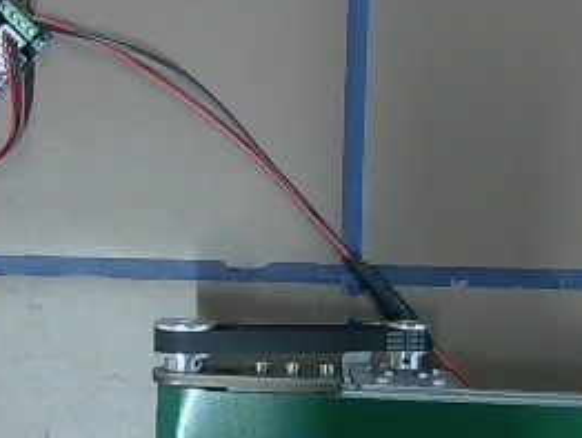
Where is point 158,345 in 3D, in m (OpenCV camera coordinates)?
(-0.057, 0.055, 0.442)

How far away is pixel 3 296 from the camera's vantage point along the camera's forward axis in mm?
508

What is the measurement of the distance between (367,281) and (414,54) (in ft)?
0.367

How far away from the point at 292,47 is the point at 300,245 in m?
0.096

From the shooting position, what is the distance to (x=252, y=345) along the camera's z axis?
17.64 inches

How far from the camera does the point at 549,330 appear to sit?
0.511 metres

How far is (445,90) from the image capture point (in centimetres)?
50.7

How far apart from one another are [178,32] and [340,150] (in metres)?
0.097

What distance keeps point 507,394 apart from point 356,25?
0.190 metres

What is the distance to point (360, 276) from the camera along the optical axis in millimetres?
505

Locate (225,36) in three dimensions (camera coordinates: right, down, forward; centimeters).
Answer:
(-3.2, -8.8, 50.5)

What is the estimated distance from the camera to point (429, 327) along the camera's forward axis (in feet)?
1.675

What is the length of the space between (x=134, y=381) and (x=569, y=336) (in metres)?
0.218

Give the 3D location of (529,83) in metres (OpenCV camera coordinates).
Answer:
(0.115, -0.065, 0.508)

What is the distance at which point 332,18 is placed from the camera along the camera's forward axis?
50.5 centimetres

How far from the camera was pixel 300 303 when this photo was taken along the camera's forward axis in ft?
1.671

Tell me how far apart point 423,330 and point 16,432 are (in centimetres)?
21.0

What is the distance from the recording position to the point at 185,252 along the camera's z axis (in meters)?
0.508
